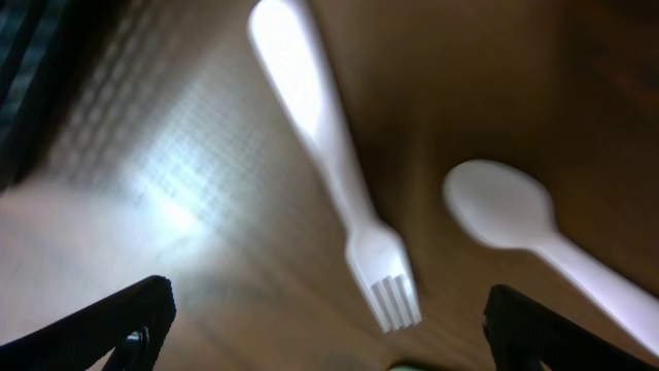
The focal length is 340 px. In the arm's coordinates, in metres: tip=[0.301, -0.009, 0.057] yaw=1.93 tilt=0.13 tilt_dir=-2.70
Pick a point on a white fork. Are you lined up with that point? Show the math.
White fork: at (284, 36)
Spot straight below the gripper: (328, 213)
Error right in the picture ≈ -0.019 m
Error up in the picture ≈ 0.080 m
Picture right, in the arm's axes = (cos(yaw), sin(yaw)) = (cos(1.93), sin(1.93)) = (-0.352, 0.936)
Picture up, in the arm's axes = (-sin(yaw), cos(yaw)) = (-0.936, -0.352)
Move = error right × picture right + error up × picture up = -0.019 × (-0.352, 0.936) + 0.080 × (-0.936, -0.352) = (-0.068, -0.046) m
Goal = tip + move = (0.301, -0.009) + (-0.068, -0.046) = (0.233, -0.055) m
Length of the move = √((-0.068)² + (-0.046)²) = 0.082 m
Lined up (within 0.02 m)? 0.082 ≥ 0.02, so no
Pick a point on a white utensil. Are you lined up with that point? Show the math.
White utensil: at (497, 200)
Spot straight below the gripper: (328, 213)
Error right in the picture ≈ 0.077 m
Error up in the picture ≈ 0.011 m
Picture right, in the arm's axes = (cos(yaw), sin(yaw)) = (cos(1.93), sin(1.93)) = (-0.352, 0.936)
Picture up, in the arm's axes = (-sin(yaw), cos(yaw)) = (-0.936, -0.352)
Move = error right × picture right + error up × picture up = 0.077 × (-0.352, 0.936) + 0.011 × (-0.936, -0.352) = (-0.037, 0.068) m
Goal = tip + move = (0.301, -0.009) + (-0.037, 0.068) = (0.264, 0.059) m
Length of the move = √((-0.037)² + 0.068²) = 0.077 m
Lined up (within 0.02 m)? 0.077 ≥ 0.02, so no
